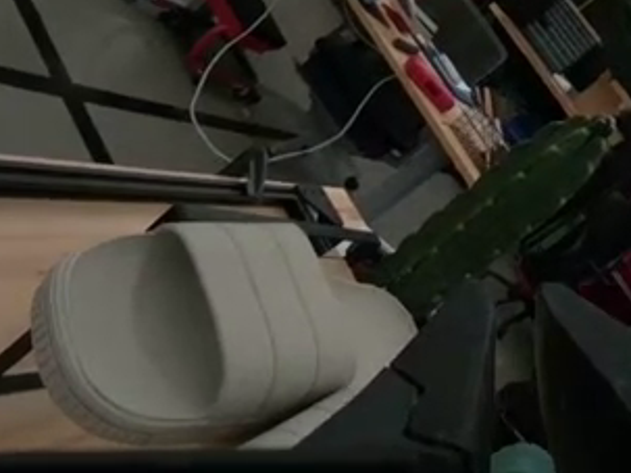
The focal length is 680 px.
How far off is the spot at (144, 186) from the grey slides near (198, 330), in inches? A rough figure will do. 15 inches.
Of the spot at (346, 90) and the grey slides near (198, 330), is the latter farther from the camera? No.
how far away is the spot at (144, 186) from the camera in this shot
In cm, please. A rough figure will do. 65 centimeters.
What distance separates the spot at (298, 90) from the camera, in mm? 3375 millimeters.
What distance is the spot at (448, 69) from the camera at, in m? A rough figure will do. 2.56 meters.
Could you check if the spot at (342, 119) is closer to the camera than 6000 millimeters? Yes.
